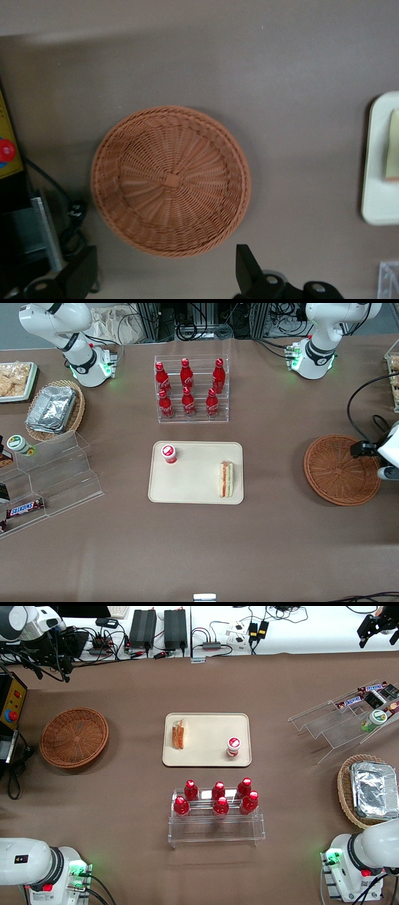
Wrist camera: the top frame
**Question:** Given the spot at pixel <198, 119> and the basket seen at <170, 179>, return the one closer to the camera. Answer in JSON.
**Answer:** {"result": "spot at pixel <198, 119>"}

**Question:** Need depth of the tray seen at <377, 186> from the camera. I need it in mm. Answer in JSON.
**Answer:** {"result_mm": 484}

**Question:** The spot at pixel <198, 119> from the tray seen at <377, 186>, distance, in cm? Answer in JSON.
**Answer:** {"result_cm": 39}

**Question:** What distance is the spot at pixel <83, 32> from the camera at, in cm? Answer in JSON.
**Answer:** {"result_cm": 44}

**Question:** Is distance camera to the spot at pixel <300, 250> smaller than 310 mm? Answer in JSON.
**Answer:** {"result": false}

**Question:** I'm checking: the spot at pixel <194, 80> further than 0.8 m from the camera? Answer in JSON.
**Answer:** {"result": false}

